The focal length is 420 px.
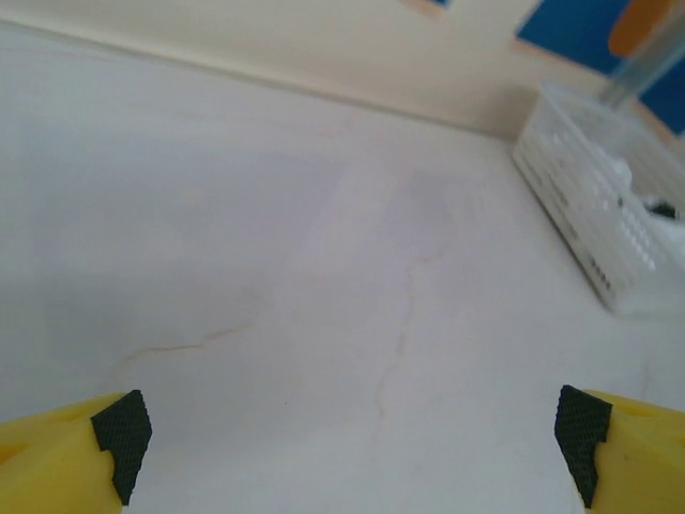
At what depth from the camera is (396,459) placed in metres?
0.261

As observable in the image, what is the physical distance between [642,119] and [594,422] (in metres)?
0.798

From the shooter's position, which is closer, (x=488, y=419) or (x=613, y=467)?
(x=613, y=467)

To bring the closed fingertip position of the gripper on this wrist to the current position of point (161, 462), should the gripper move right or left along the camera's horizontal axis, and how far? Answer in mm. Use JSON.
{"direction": "left", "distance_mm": 91}

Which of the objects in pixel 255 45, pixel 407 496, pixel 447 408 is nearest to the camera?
pixel 407 496

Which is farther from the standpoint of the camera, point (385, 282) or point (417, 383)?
point (385, 282)

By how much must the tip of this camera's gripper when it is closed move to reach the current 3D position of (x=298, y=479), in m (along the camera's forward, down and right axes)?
(0.135, 0.087, -0.026)

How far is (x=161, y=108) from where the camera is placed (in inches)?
14.20

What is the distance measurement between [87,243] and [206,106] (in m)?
0.188

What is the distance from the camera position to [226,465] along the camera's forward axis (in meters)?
0.217

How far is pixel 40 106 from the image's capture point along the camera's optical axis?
0.305 meters

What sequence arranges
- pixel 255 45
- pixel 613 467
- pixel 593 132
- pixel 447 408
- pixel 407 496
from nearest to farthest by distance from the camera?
1. pixel 613 467
2. pixel 407 496
3. pixel 447 408
4. pixel 255 45
5. pixel 593 132

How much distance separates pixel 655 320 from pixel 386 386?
431 mm

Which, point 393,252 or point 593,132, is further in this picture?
point 593,132

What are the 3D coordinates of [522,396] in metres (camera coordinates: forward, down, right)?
(0.342, 0.115, 0.147)

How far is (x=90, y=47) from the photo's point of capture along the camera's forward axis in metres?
0.367

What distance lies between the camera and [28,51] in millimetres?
332

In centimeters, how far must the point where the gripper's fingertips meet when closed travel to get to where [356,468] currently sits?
17.8

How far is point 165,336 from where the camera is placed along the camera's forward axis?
0.244m

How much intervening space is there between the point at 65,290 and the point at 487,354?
0.309 m

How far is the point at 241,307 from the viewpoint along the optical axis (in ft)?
0.912

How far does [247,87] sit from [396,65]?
0.203 meters

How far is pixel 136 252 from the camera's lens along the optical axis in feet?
0.883

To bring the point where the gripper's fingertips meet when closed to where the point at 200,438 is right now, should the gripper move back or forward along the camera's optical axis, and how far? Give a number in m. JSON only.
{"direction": "forward", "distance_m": 0.126}

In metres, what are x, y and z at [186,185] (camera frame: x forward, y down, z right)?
(0.322, -0.054, -0.120)

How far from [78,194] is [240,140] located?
148mm

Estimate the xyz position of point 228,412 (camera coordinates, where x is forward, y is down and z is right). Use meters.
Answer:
(0.234, 0.087, -0.064)
